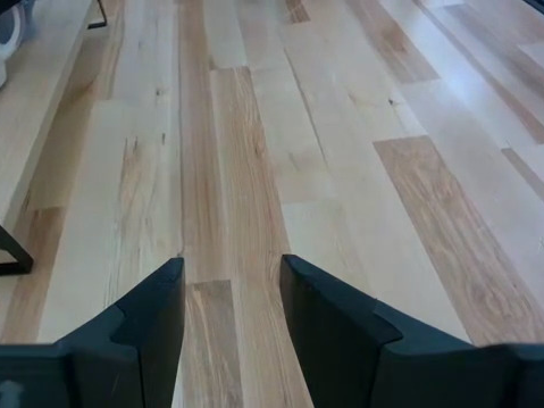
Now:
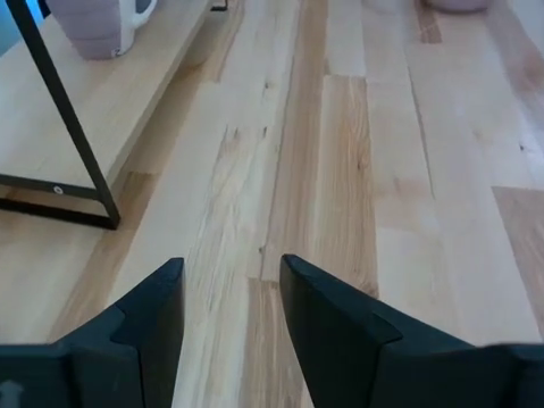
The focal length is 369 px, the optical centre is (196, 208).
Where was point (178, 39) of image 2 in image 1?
[58, 64]
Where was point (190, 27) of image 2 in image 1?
[68, 51]
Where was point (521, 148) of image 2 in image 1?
[391, 102]
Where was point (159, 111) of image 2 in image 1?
[56, 141]
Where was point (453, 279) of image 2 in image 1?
[356, 235]
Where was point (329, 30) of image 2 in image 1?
[208, 26]
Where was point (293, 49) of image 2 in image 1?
[177, 51]
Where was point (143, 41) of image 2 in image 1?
[19, 72]
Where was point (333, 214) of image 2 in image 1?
[240, 202]
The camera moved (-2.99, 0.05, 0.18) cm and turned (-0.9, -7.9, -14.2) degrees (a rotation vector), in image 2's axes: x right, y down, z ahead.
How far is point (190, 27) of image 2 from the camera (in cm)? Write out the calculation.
Same point in image 1: (68, 51)
Lens distortion: small
Without the rotation = (68, 51) rotated by (0.9, 7.9, 14.2) degrees = (163, 29)
Parallax in x = 163 - 190 = -27 px
Pixels from centre = 163 - 196 = -33 px
Depth = (focal length × move right - pixels from centre × move ahead) / parallax = (369 × (-2.99) - (-33) × 0.18) / (-27) = (-1103.31 - (-5.94)) / (-27) = -1097.37 / (-27) = 40.6 cm
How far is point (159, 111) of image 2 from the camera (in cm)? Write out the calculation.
Same point in image 1: (56, 141)
Lens distortion: small
Without the rotation = (56, 141) rotated by (0.9, 7.9, 14.2) degrees = (131, 113)
Parallax in x = 131 - 159 = -28 px
Pixels from centre = 131 - 196 = -65 px
Depth = (focal length × move right - pixels from centre × move ahead) / parallax = (369 × (-2.99) - (-65) × 0.18) / (-28) = (-1103.31 - (-11.7)) / (-28) = -1091.61 / (-28) = 39.0 cm
